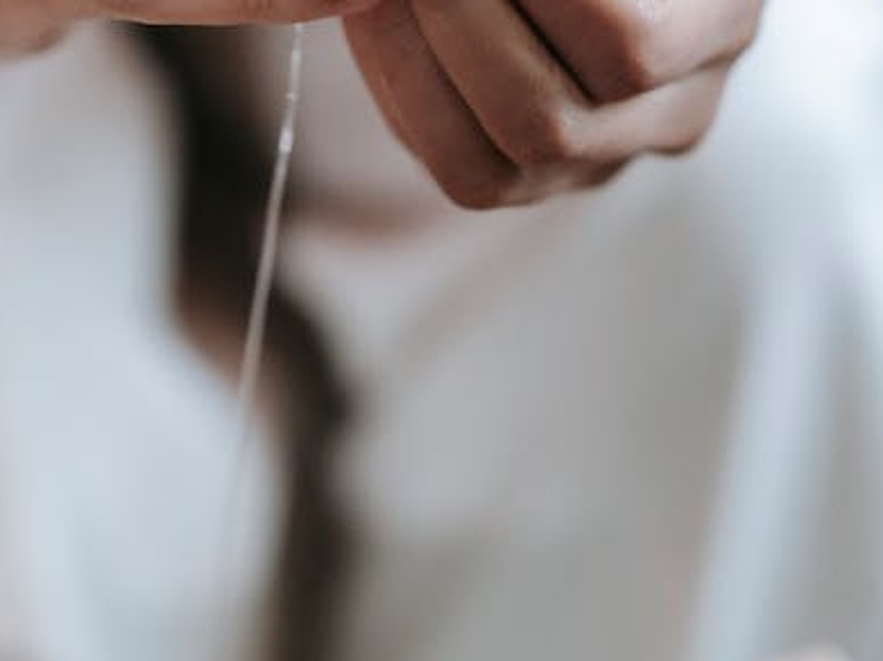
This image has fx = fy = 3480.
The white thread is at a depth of 21 inches.
